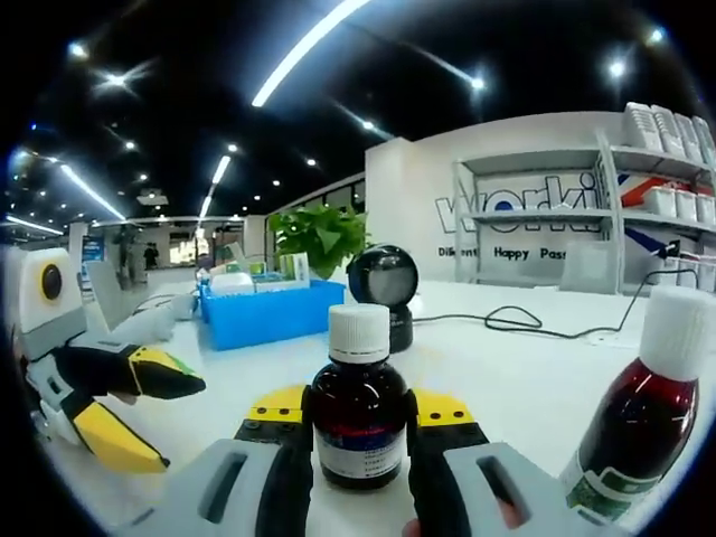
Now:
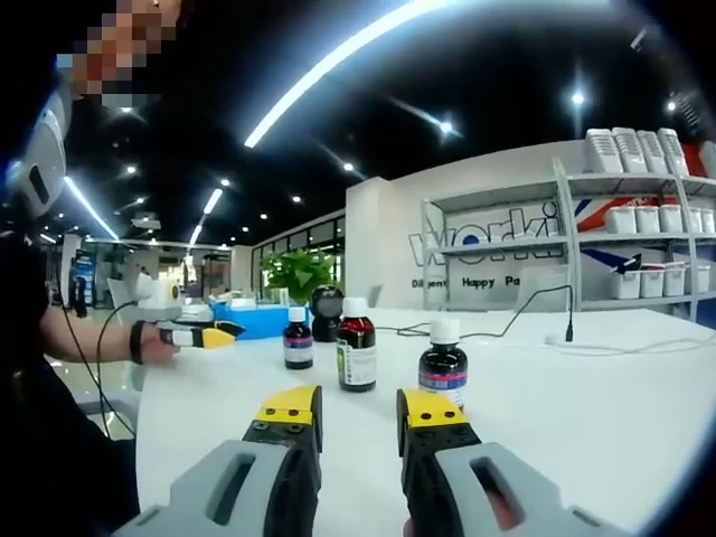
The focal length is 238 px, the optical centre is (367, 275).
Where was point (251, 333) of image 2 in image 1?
[243, 337]
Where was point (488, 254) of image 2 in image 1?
[522, 223]
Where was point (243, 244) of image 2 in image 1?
[255, 213]
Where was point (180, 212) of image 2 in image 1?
[188, 184]
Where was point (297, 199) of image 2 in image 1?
[311, 163]
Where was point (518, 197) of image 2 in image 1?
[555, 164]
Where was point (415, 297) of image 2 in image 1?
[442, 266]
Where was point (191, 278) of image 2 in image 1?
[203, 251]
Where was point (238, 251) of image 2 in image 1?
[251, 220]
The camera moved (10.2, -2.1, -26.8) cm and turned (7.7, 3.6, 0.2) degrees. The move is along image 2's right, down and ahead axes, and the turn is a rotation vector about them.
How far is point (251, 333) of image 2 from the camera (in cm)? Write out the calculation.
Same point in image 1: (243, 337)
Lens distortion: too large to triangulate
Depth ≈ 53.4 cm
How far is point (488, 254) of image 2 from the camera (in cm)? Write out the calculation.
Same point in image 1: (522, 223)
Lens distortion: too large to triangulate
Depth ≈ 245.4 cm
